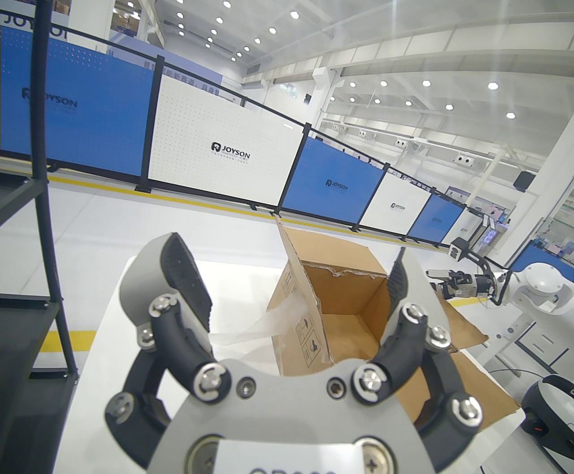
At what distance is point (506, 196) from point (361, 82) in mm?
5991

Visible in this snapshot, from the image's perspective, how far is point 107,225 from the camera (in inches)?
58.78

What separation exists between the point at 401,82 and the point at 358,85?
5.153 feet

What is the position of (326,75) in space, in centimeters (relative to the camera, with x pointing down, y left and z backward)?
(-531.1, -109.3, -682.2)

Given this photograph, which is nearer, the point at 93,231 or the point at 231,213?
the point at 93,231

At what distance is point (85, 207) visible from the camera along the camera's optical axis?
156.2 centimetres

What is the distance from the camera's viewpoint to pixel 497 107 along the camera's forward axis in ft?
18.894

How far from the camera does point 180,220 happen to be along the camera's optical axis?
75.54 inches

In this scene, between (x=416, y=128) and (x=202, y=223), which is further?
(x=416, y=128)

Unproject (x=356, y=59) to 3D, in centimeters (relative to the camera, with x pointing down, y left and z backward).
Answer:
(-539.4, -191.8, -623.6)

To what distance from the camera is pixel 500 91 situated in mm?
5188

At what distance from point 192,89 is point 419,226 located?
175.45 inches

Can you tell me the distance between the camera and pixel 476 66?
4.957 meters

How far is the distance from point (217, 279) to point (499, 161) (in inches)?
363.36

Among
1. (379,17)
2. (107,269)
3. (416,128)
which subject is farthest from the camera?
(416,128)

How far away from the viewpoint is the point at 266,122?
2.244 meters

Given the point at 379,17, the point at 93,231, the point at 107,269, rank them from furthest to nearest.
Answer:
the point at 379,17
the point at 93,231
the point at 107,269

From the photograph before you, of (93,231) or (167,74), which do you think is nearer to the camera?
(93,231)

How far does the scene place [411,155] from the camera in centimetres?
766.9

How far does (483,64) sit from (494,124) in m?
2.187

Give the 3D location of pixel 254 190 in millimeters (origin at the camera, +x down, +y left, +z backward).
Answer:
(-581, 470, -2639)

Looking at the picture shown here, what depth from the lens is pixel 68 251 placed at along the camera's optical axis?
1.177 m

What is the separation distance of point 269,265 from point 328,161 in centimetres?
168.9
